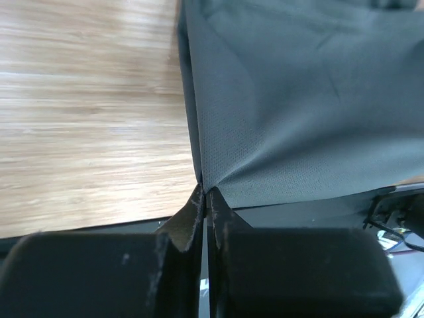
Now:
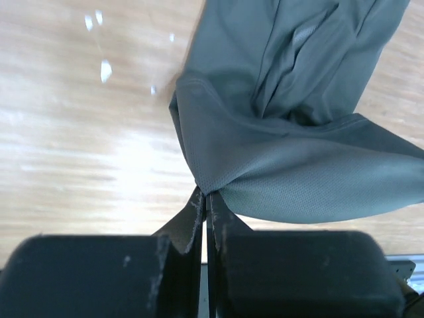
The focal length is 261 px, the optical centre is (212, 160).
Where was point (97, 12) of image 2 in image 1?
out of view
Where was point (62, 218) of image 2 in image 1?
[42, 171]
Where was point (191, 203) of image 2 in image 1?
on the gripper
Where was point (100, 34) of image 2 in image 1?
out of view
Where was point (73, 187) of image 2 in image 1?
[46, 125]
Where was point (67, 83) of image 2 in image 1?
out of view
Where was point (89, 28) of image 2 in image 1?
out of view
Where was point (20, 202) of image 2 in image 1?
out of view
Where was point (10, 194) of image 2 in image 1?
out of view
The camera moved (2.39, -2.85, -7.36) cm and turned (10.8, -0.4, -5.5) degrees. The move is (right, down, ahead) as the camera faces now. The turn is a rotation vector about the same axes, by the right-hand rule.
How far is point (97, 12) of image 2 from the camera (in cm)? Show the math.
Match in image 1: out of view, so can't triangulate
Depth by eye ~ 22.6 cm
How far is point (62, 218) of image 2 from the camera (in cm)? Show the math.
Match in image 1: (42, 171)
Lens distortion: small
Corrected for the turn = (42, 171) rotated by (-10.8, 0.4, 5.5) degrees = (39, 204)
Parallax in x = 39 - 62 = -23 px
Pixels from centre = 39 - 212 = -173 px
Depth = (focal length * move right - pixels from centre * move ahead) / parallax = (261 * 2.39 - (-173) * (-7.36)) / (-23) = (623.79 - 1273.28) / (-23) = -649.49 / (-23) = 28.2 cm
